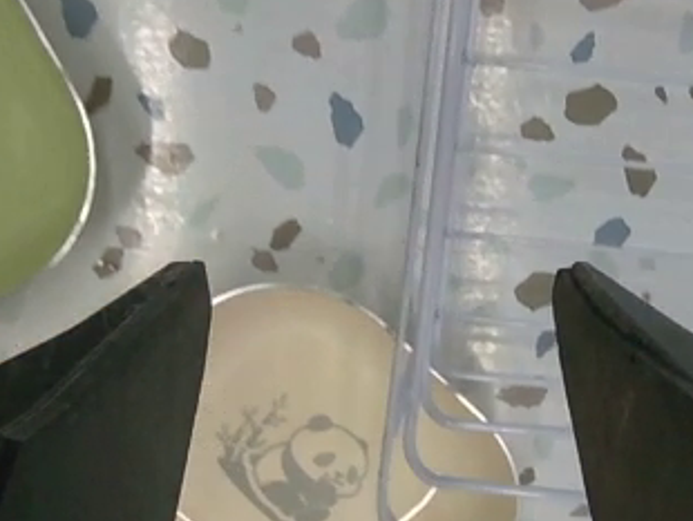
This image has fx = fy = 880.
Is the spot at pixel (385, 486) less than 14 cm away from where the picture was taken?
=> no
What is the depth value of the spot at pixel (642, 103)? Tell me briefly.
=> That's 31.1 cm.
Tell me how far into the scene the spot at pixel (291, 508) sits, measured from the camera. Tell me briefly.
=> Maybe 35.7 cm.
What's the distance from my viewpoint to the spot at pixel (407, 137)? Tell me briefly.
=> That's 31.8 cm.
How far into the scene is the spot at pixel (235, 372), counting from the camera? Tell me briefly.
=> About 34.3 cm from the camera.
